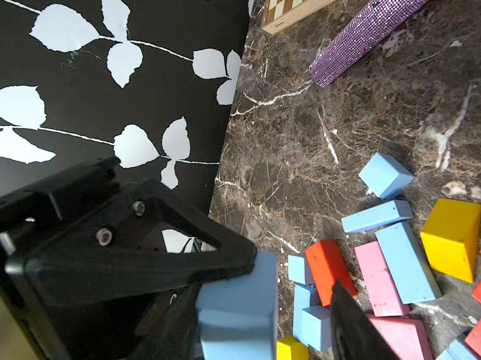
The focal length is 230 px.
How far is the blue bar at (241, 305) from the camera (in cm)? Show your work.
True size ≈ 2.9 cm
Opposite edges: (195, 305), (277, 305)
Apparent size = 277 − 195 = 82 px
Distance from the camera = focal length × true size / apparent size = 230 × 2.9 / 82 = 8.1 cm
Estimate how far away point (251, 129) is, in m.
0.500
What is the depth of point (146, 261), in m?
0.089
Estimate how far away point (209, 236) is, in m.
0.109
